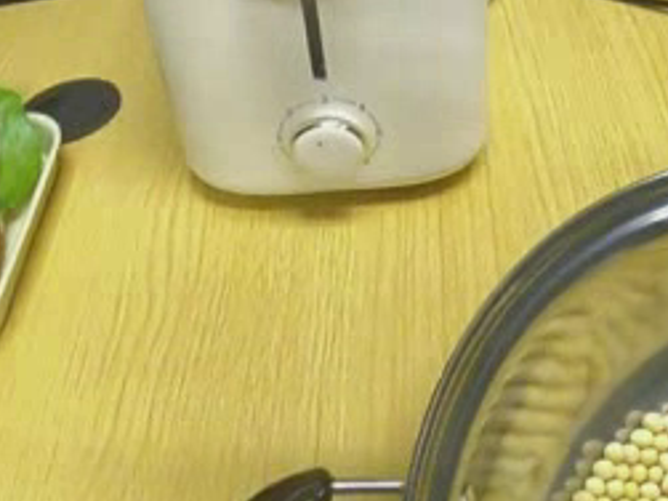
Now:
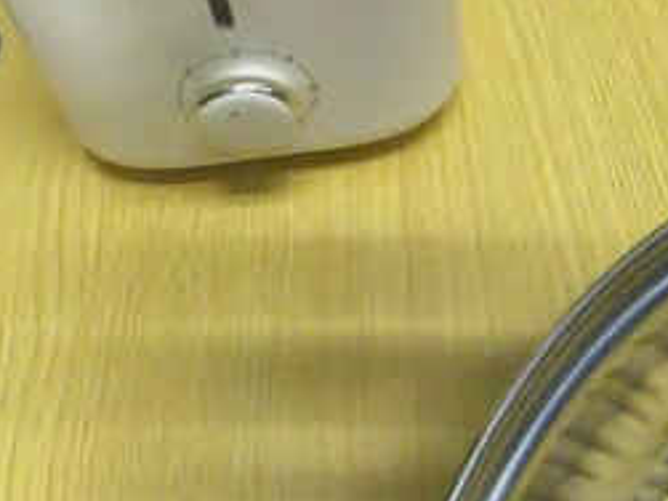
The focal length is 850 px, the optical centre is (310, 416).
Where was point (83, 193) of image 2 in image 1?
[189, 210]
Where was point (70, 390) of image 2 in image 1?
[172, 350]
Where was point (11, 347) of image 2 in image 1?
[125, 319]
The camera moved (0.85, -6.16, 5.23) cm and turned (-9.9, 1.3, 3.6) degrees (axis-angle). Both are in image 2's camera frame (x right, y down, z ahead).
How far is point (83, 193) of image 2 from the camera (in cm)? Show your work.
In image 1: (189, 210)
Lens distortion: too large to triangulate
Depth ≈ 24.5 cm
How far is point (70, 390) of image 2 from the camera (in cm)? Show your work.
In image 1: (172, 350)
Lens distortion: too large to triangulate
Depth ≈ 21.9 cm
